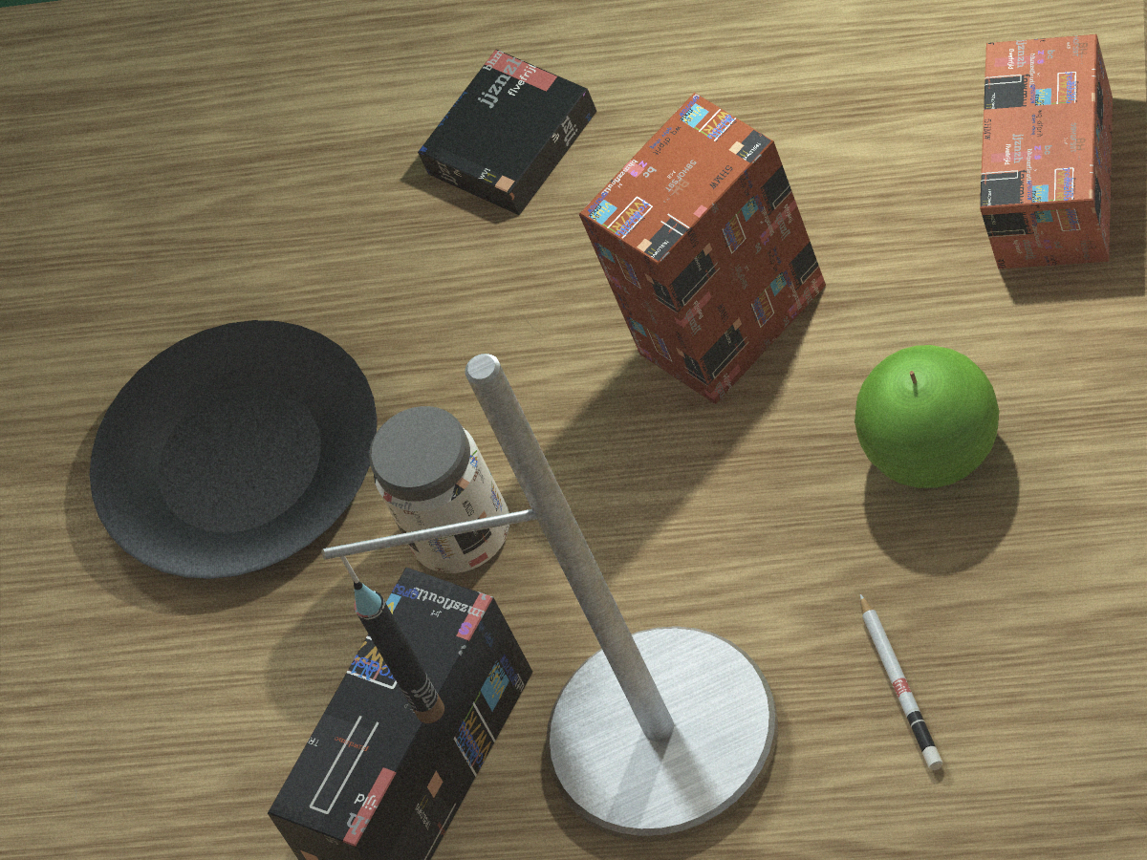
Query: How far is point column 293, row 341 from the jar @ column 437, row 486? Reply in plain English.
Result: A string stretched from point column 293, row 341 to the jar @ column 437, row 486 would measure 0.22 meters.
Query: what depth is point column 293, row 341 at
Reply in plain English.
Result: Point column 293, row 341 is at a depth of 2.80 meters.
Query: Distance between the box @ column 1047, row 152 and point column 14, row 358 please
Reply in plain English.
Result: Point column 14, row 358 lies at a distance from the box @ column 1047, row 152 of about 0.68 meters.
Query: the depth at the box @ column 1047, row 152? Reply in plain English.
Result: The image puts the box @ column 1047, row 152 at a depth of 2.67 meters.
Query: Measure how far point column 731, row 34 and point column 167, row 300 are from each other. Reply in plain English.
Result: Measured point to point, point column 731, row 34 and point column 167, row 300 are 0.40 meters apart.
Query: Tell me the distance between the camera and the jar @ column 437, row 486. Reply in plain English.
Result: The jar @ column 437, row 486 lies at roughly 2.62 meters from the camera.
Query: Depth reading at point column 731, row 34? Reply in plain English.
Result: The image puts point column 731, row 34 at a depth of 2.86 meters.
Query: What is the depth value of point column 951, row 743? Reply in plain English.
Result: The distance between the camera and point column 951, row 743 comes out to 2.56 meters.
